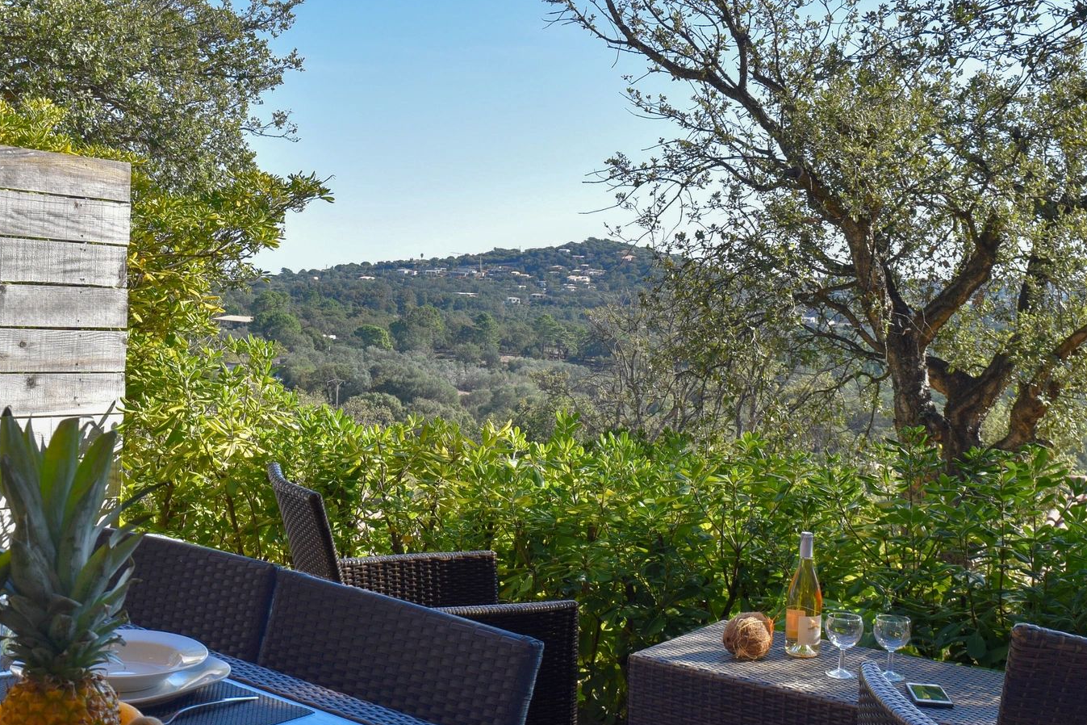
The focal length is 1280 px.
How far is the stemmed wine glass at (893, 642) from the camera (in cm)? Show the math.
Edge pixels: (893, 613), (886, 679)
Real size: about 14.6 cm
Apparent size = sqrt((893 - 886)^2 + (679 - 613)^2) = 66 px
Distance from the camera = focal length * real size / apparent size = 1280 * 14.6 / 66 = 283.2 cm
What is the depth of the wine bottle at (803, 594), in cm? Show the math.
Edge pixels: (807, 531), (802, 658)
Real size: about 30.6 cm
Apparent size = sqrt((807 - 802)^2 + (658 - 531)^2) = 127 px
Distance from the camera = focal length * real size / apparent size = 1280 * 30.6 / 127 = 308.4 cm
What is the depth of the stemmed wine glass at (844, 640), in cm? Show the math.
Edge pixels: (843, 611), (843, 679)
Real size: about 14.9 cm
Apparent size = 679 - 611 = 68 px
Distance from the camera = focal length * real size / apparent size = 1280 * 14.9 / 68 = 280.5 cm
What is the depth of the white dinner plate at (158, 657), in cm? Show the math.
Edge pixels: (103, 678), (197, 640)
Real size: about 13.7 cm
Apparent size = sqrt((197 - 103)^2 + (678 - 640)^2) = 101 px
Distance from the camera = focal length * real size / apparent size = 1280 * 13.7 / 101 = 173.6 cm
